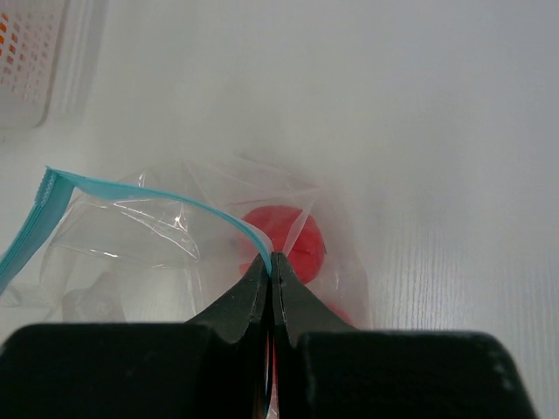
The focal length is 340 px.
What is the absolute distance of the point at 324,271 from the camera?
280 millimetres

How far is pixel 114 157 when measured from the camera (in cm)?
32.9

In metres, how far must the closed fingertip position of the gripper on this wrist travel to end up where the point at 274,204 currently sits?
0.148

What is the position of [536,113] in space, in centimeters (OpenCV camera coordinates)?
(20.5, -7.9, 27.0)

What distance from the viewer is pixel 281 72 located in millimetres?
312

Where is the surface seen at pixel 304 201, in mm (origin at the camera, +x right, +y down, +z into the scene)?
(21, -10, 291)

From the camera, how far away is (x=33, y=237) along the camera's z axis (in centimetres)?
34.3

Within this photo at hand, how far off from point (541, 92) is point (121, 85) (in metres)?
0.376

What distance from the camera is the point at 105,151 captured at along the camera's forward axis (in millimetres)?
331

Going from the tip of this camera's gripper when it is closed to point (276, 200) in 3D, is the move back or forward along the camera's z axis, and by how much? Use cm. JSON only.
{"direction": "forward", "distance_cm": 14.6}

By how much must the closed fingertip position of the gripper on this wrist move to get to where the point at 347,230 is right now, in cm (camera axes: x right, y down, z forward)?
(5.9, -0.6, 13.3)

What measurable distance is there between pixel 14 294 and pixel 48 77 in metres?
0.220

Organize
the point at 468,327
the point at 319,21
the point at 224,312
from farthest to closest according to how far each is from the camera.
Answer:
the point at 319,21 > the point at 468,327 > the point at 224,312

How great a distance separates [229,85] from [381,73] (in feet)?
0.451

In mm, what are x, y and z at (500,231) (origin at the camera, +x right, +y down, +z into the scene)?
(170, 15, 262)

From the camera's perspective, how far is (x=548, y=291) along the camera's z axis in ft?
0.822

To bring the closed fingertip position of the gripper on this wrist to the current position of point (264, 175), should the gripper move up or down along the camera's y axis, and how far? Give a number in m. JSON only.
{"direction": "up", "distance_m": 0.052}

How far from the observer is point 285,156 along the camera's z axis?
0.300 m

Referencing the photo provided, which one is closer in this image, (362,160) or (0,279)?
(362,160)

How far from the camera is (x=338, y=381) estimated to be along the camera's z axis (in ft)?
0.101

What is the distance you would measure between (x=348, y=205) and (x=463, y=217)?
90 millimetres

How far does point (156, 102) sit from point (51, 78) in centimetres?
12.5

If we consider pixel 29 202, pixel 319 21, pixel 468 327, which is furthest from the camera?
pixel 29 202

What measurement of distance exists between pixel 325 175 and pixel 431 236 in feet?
0.323

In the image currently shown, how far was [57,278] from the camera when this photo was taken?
0.329 m

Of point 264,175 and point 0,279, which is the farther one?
point 0,279
